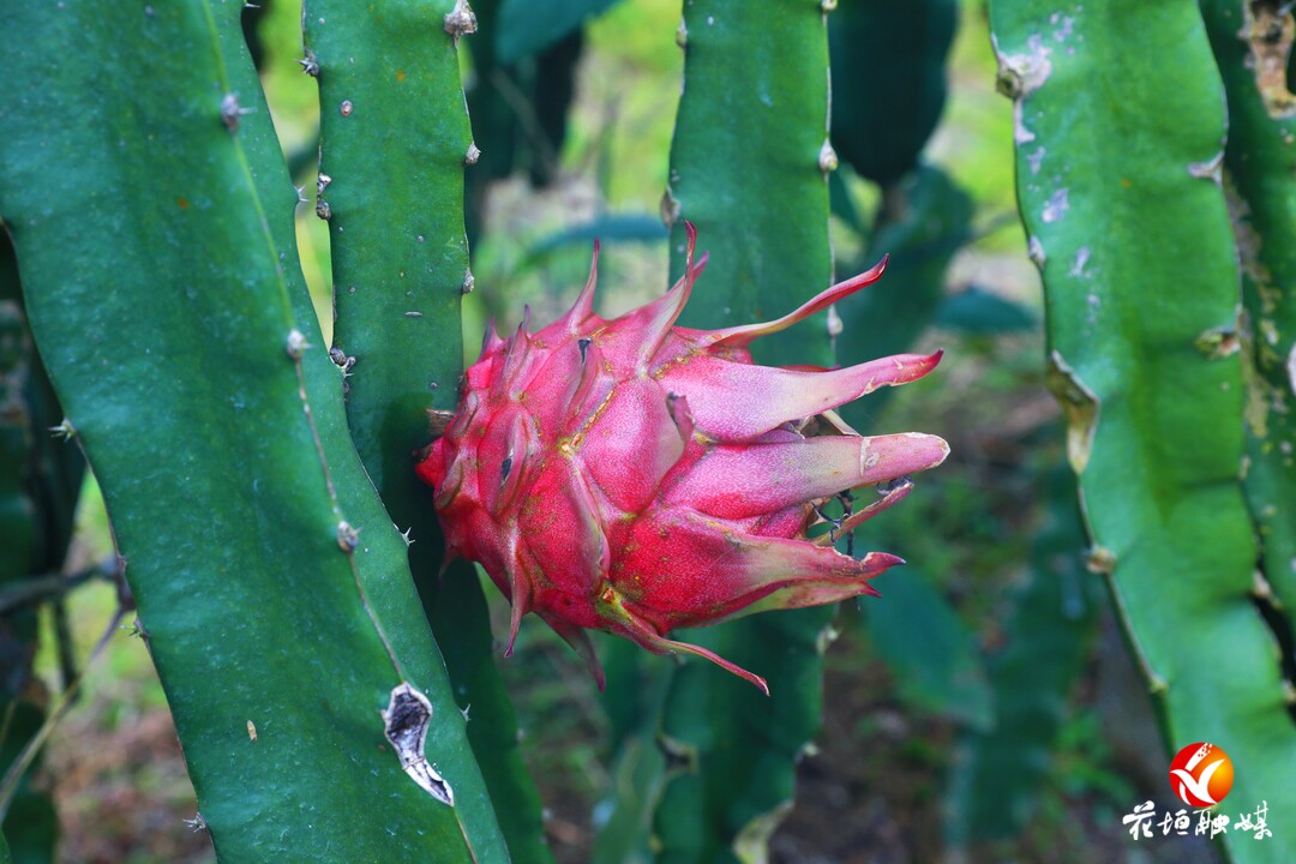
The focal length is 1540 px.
Q1. depth of the dried brown stem scar located at [414, 738]
Give it in mm. Leave out the unit.
A1. 408

Q2. What's the camera's distance to point [252, 562] (mm)? Leave out the unit.
A2. 407

Q3. Quick check: how far is the dried brown stem scar located at [414, 738] from point [253, 377] (mm)? Leave out the unit.
A3. 104

Q4. Tell me how far into the scene point [741, 381] sits, measured from the camera. Give it in mm. Leave out the unit.
A4. 426

Q5. Please compute the straight-line distance between point [252, 562] and point [741, 381]. Give it in mm. Leave out the unit.
A5. 140

Q6. Depth to point [529, 369], please. Give it in mm. Leave out the unit.
A6. 438

